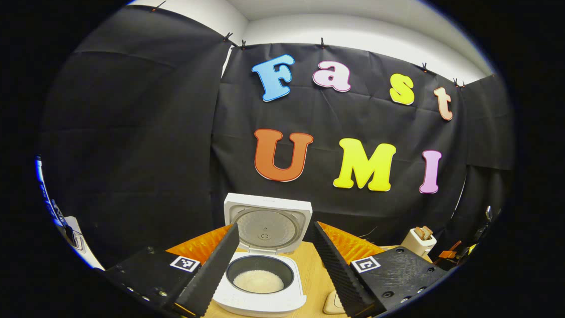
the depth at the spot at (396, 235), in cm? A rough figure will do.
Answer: Roughly 68 centimeters.
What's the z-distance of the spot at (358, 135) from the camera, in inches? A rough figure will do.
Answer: Somewhere near 30 inches.
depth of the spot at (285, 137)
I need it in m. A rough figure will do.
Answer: The camera is 0.84 meters from the spot at (285, 137).
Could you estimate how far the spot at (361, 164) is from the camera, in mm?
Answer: Looks like 762 millimeters.
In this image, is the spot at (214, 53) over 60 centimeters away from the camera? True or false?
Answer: True.
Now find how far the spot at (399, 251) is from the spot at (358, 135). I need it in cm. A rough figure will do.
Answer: They're about 80 centimeters apart.
